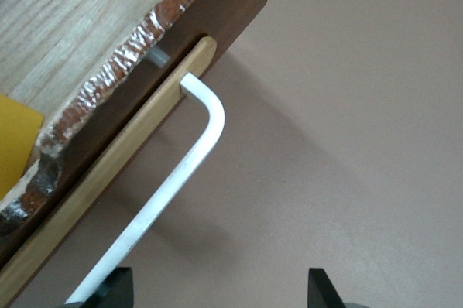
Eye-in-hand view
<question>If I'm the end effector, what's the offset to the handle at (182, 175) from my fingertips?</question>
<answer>Shift 0.5 inches to the left, 2.5 inches up and 1.2 inches back.</answer>
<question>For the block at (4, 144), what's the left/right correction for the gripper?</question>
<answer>5.5 inches to the left or so.</answer>
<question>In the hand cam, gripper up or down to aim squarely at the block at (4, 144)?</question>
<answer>Up.</answer>
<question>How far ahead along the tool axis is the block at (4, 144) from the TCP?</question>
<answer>The block at (4, 144): 1.3 inches.</answer>
